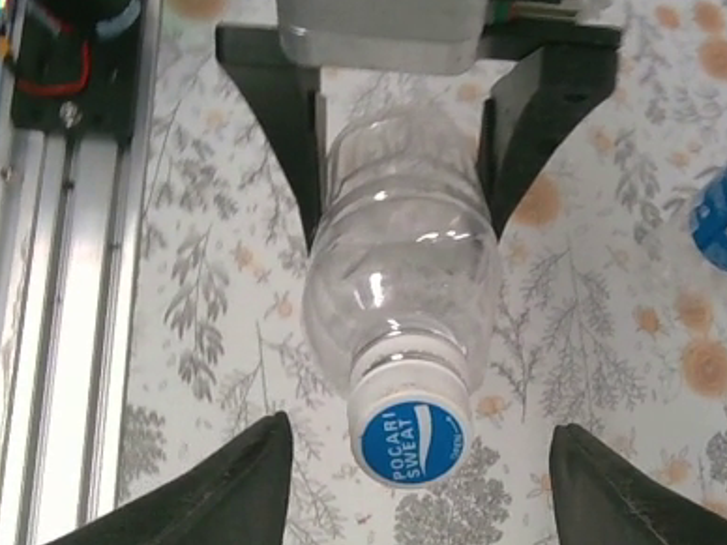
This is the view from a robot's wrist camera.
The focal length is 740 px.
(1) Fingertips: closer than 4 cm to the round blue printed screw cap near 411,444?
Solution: yes
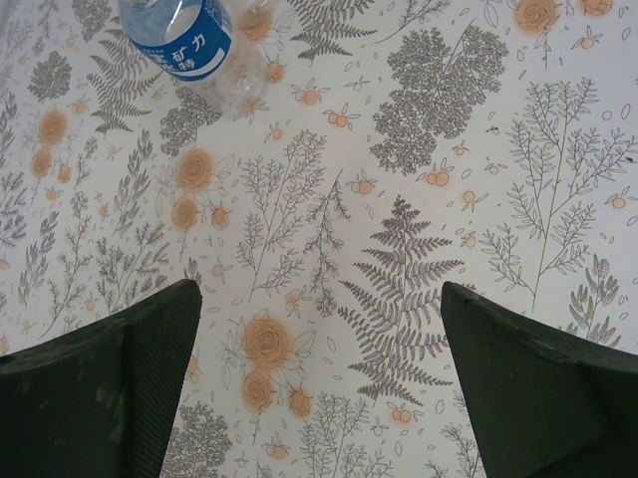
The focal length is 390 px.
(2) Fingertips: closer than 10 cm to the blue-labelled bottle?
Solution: no
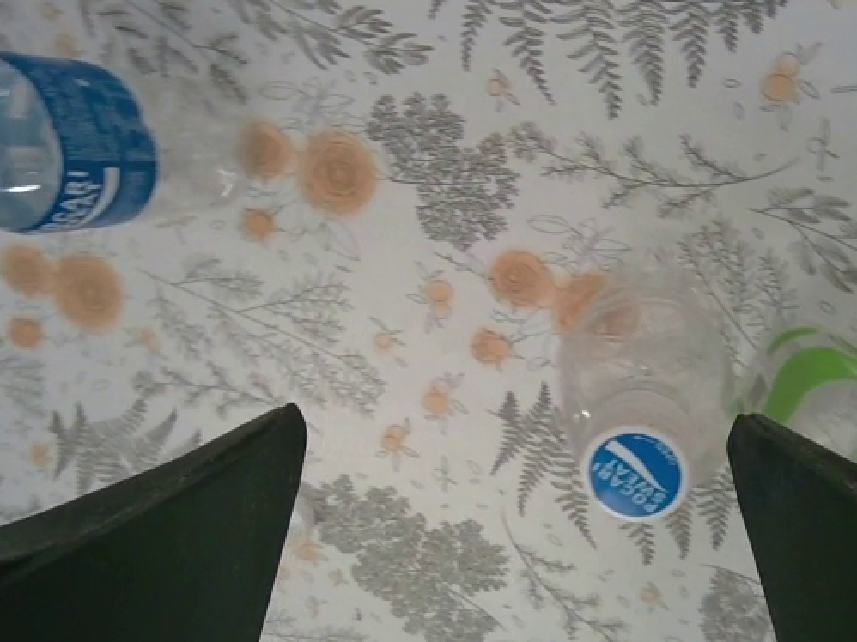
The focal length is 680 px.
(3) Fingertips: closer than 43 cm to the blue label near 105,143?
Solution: yes
